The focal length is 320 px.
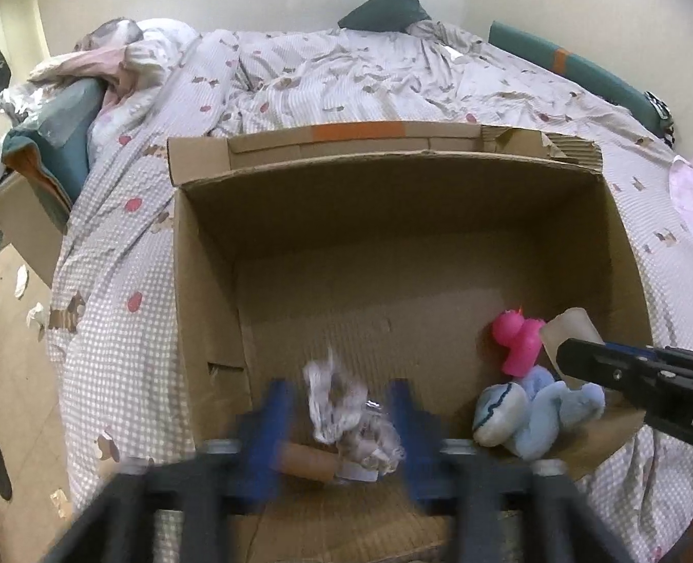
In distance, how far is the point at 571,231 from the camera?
0.216 metres

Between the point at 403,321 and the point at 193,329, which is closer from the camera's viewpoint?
the point at 193,329

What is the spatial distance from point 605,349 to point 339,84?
2.366 feet

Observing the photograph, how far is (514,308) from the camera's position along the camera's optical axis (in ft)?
0.782

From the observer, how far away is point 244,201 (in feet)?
0.508

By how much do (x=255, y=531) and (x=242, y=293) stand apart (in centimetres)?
16.0

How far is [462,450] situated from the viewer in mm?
71

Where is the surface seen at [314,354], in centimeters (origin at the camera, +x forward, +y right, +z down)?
(21.4, -2.2, 5.1)

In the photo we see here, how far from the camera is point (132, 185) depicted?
13.54 inches

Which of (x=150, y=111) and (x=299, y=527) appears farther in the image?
(x=150, y=111)

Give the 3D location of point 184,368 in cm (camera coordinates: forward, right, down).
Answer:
(10.8, -6.3, 3.3)

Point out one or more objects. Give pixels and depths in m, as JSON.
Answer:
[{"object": "brown cardboard tube", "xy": [312, 462], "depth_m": 0.174}, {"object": "bed", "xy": [497, 82], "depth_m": 0.749}, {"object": "big cardboard box", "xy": [394, 221], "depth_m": 0.213}]

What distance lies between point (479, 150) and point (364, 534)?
0.377m

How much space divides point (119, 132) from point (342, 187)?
443 millimetres

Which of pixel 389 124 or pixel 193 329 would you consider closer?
pixel 193 329

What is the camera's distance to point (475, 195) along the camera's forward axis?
0.193m

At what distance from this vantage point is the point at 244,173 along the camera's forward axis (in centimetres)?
13.5

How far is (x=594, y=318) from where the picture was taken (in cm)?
19.9
